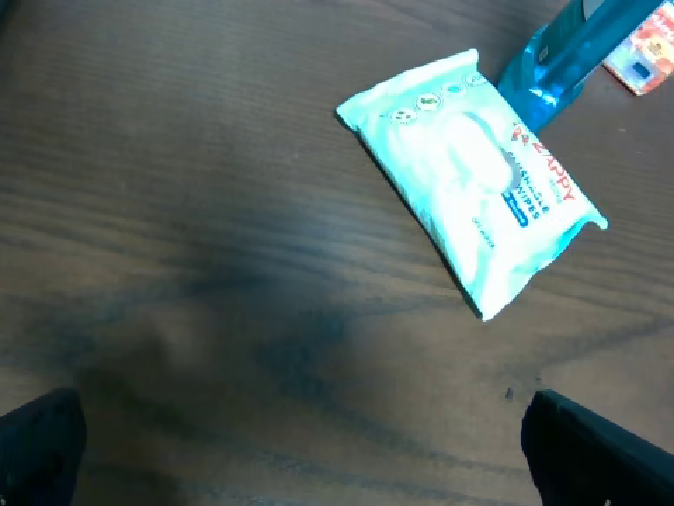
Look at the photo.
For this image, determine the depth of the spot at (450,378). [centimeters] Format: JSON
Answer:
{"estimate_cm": 20.7}
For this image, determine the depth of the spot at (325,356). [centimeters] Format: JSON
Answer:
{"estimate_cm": 19.4}
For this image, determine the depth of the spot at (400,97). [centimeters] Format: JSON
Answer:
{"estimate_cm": 23.4}
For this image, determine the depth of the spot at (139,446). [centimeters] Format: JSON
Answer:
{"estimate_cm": 16.0}
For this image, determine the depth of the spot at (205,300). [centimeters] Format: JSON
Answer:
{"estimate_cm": 18.8}
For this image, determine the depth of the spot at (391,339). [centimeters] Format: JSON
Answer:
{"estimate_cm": 20.5}
